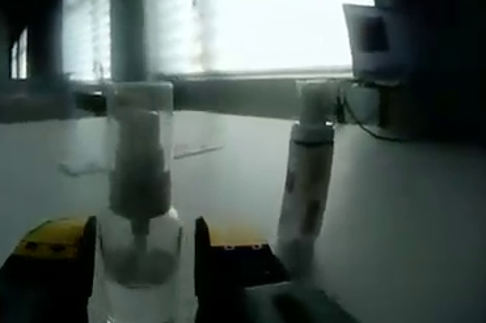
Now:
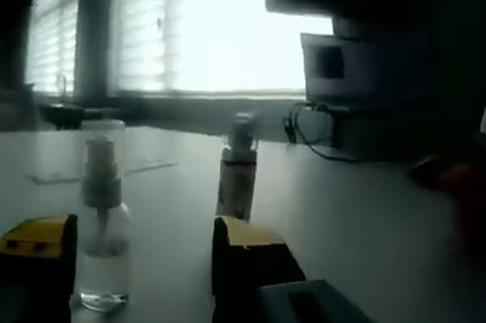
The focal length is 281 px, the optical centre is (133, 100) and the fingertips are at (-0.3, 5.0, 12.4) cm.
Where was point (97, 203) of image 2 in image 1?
[132, 210]
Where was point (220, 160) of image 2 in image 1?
[289, 140]
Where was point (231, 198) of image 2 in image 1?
[303, 185]
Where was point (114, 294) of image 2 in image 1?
out of view
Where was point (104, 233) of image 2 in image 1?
[140, 252]
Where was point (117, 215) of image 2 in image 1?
[160, 223]
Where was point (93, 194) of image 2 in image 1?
[126, 195]
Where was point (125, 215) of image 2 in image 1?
[172, 223]
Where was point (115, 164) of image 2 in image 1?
[161, 150]
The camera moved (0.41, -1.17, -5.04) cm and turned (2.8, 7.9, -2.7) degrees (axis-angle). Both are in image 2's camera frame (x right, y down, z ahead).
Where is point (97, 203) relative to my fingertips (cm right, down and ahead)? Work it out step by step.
Match in image 1: (132, 210)
Lens distortion: small
Corrected for the turn = (132, 210) rotated by (-2.8, -7.9, 2.7) degrees = (87, 226)
Shift in y = 226 - 203 = 23 px
Pixels from centre = 226 - 100 = 126 px
Depth = (focal length · move down - pixels from centre · move ahead) / shift = (281 · (-1.17) - 126 · (-5.04)) / 23 = (-328.77 - (-635.04)) / 23 = 306.27 / 23 = 13.3 cm
Right of the camera ≈ -1.8 cm
Down from the camera ≈ 5.2 cm
From the fingertips = (right, down, depth) - fingertips = (-1.8, 5.2, 13.3) - (-0.3, 5.0, 12.4) = (-1.5, 0.2, 0.9) cm
Would the fingertips close on that exact spot? maybe
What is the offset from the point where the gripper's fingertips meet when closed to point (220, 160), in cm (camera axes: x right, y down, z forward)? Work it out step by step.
Match in image 1: (289, 140)
Lens distortion: too large to triangulate
Estimated depth ≈ 23.4 cm
Right of the camera ≈ 7.7 cm
Down from the camera ≈ 5.3 cm
From the fingertips = (right, down, depth) - fingertips = (7.7, 5.3, 23.4) - (-0.3, 5.0, 12.4) = (8.0, 0.3, 11.0) cm
Would the fingertips close on that exact spot? no
